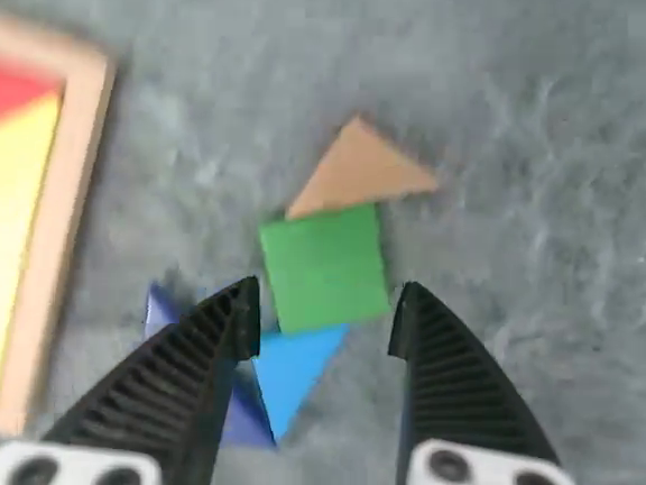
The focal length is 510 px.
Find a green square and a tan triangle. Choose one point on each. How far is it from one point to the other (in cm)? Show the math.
Green square: at (323, 259), depth: about 16.0 cm
Tan triangle: at (362, 170), depth: about 15.8 cm
Gap across the image: about 3.1 cm
Depth gap = 16.0 - 15.8 = 0.2 cm
Straight-line distance = sqrt(gap across the image^2 + depth gap^2) = sqrt(3.1^2 + 0.2^2) = 3.1 cm
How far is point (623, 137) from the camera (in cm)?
16.1
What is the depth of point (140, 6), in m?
0.150
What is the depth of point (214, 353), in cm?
10.1
